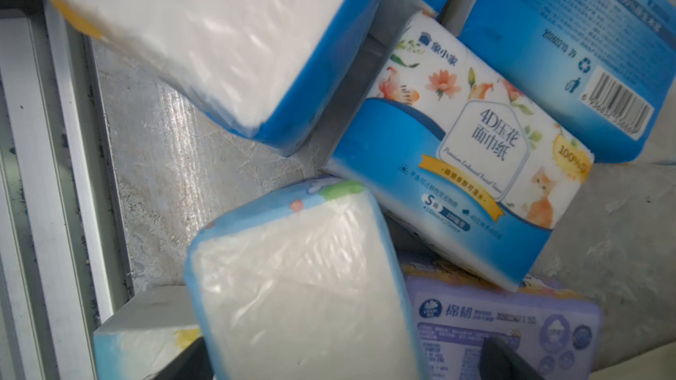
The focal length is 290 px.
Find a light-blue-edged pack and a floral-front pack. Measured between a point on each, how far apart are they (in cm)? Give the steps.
Light-blue-edged pack: at (316, 323), depth ≈ 7.5 cm
Floral-front pack: at (460, 142), depth ≈ 15.1 cm
Difference across the image ≈ 8.4 cm
Depth difference = 15.1 − 7.5 = 7.6 cm
Total distance = √(difference across the image² + depth difference²) = √(8.4² + 7.6²) = 11.3 cm
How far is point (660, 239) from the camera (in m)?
0.268
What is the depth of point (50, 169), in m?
0.185
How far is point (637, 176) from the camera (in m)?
0.260
